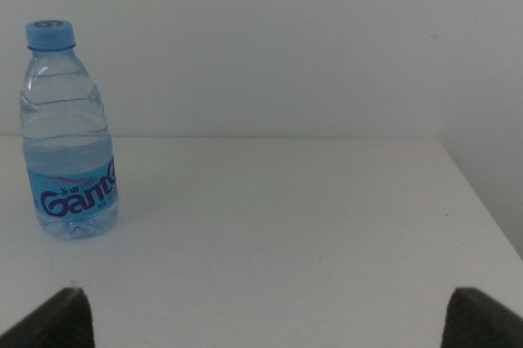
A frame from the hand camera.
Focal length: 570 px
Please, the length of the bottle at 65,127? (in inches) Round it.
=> I make the bottle at 65,127 about 6in.
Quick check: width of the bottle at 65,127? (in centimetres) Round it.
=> 6cm or so.
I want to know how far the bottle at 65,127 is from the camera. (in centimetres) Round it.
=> It's 42cm away.
